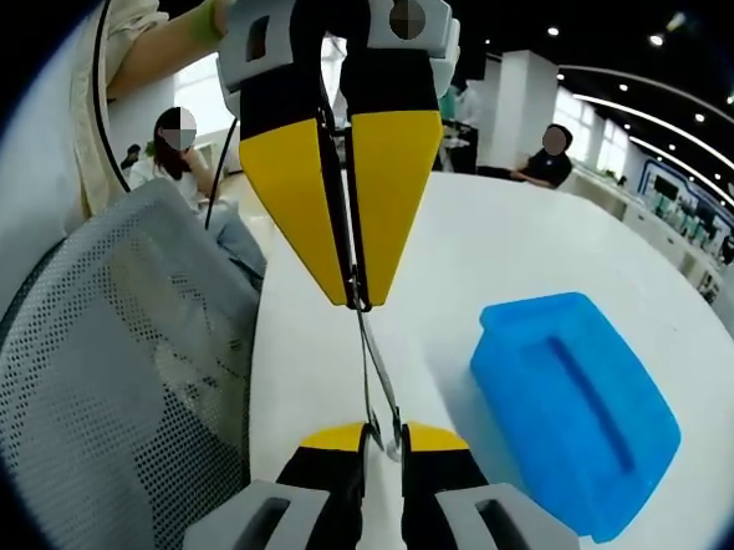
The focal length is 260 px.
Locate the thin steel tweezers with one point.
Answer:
(370, 363)

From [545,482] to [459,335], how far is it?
0.138m

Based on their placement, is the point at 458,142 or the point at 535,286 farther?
the point at 458,142

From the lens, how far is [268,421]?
141 millimetres

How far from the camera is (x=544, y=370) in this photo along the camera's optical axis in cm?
16.8

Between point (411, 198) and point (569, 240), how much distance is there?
0.513 m

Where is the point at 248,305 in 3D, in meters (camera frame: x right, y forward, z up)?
(-0.112, 0.228, -0.027)

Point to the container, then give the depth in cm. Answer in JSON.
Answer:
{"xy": [572, 406], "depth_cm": 13.6}

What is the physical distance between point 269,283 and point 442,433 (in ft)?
0.723

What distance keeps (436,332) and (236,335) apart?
0.562ft

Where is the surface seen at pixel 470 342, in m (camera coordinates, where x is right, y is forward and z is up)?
(0.085, 0.199, -0.055)

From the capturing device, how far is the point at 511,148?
112.29 inches

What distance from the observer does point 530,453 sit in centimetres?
10.3

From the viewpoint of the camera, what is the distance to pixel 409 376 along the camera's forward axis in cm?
17.4

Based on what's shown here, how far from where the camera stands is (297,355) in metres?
0.186

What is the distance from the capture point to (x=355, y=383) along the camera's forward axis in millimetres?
168

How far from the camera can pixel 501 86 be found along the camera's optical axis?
8.758ft

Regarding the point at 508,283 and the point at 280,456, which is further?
the point at 508,283
